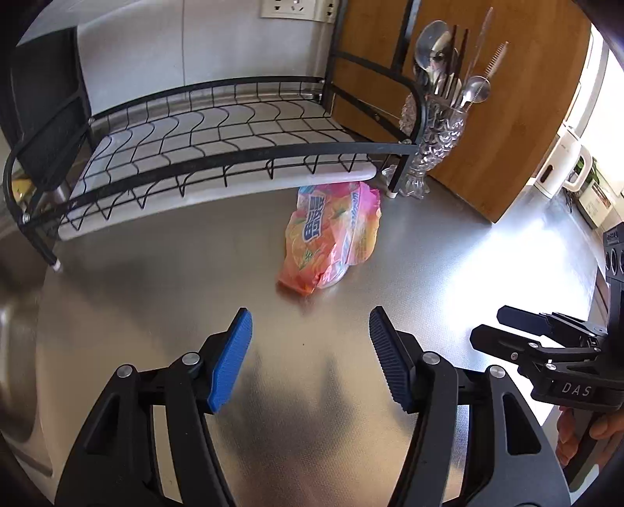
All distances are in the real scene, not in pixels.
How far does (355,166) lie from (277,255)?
122 millimetres

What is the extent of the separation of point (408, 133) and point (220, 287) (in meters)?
0.235

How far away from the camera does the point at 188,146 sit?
0.720ft

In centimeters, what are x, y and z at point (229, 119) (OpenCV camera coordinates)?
(-10.9, -17.3, 26.8)

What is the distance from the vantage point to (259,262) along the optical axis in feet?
0.632

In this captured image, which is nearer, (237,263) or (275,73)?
(237,263)

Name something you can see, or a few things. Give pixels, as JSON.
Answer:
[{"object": "sink", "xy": [16, 332]}, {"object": "wooden board", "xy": [507, 109]}, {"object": "black wire dish rack", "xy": [218, 148]}, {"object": "glass fish-shaped cutlery holder", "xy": [437, 144]}, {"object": "white kettle", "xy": [558, 168]}]

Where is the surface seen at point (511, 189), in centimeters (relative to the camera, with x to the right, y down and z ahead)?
(26.9, -8.4, 23.4)

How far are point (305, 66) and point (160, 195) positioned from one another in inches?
12.74

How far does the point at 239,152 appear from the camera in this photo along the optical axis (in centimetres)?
15.1

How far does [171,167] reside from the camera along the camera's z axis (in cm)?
13.5

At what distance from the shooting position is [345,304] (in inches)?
7.12

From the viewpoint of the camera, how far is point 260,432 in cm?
11.6

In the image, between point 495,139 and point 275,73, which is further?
point 275,73

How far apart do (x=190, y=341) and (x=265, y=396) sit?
0.212 ft

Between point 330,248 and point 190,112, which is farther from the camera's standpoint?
point 190,112

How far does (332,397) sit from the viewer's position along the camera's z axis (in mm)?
137

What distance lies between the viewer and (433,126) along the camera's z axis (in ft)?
0.658
